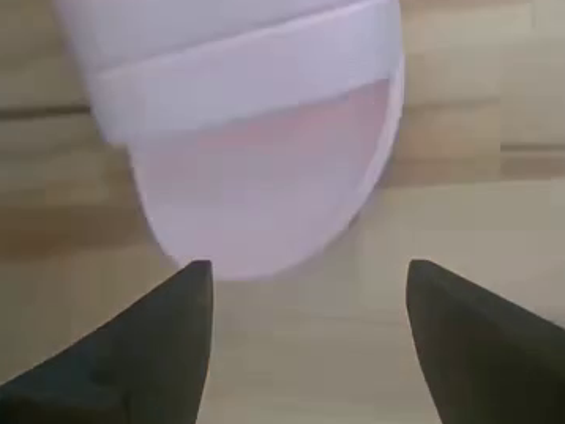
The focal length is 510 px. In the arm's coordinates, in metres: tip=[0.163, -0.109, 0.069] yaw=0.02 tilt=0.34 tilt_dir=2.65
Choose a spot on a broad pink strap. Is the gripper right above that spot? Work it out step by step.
Broad pink strap: at (289, 66)
Spot straight below the gripper: (355, 210)
Error right in the image ≈ -0.018 m
Error up in the image ≈ 0.045 m
Image right, in the arm's axes = (cos(yaw), sin(yaw)) = (cos(0.02), sin(0.02)) = (1.000, 0.020)
Image up, in the arm's axes = (-sin(yaw), cos(yaw)) = (-0.020, 1.000)
Move = error right · image right + error up · image up = -0.018 · (1.000, 0.020) + 0.045 · (-0.020, 1.000) = (-0.019, 0.045) m
Goal = tip + move = (0.163, -0.109) + (-0.019, 0.045) = (0.144, -0.064) m
Length of the move = √((-0.019)² + 0.045²) = 0.049 m
Lined up (within 0.02 m)? 0.049 ≥ 0.02, so no
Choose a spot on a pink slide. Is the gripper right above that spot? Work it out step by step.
Pink slide: at (229, 3)
Spot straight below the gripper: (355, 210)
Error right in the image ≈ -0.032 m
Error up in the image ≈ 0.062 m
Image right, in the arm's axes = (cos(yaw), sin(yaw)) = (cos(0.02), sin(0.02)) = (1.000, 0.020)
Image up, in the arm's axes = (-sin(yaw), cos(yaw)) = (-0.020, 1.000)
Move = error right · image right + error up · image up = -0.032 · (1.000, 0.020) + 0.062 · (-0.020, 1.000) = (-0.033, 0.061) m
Goal = tip + move = (0.163, -0.109) + (-0.033, 0.061) = (0.130, -0.048) m
Length of the move = √((-0.033)² + 0.061²) = 0.069 m
Lined up (within 0.02 m)? 0.069 ≥ 0.02, so no
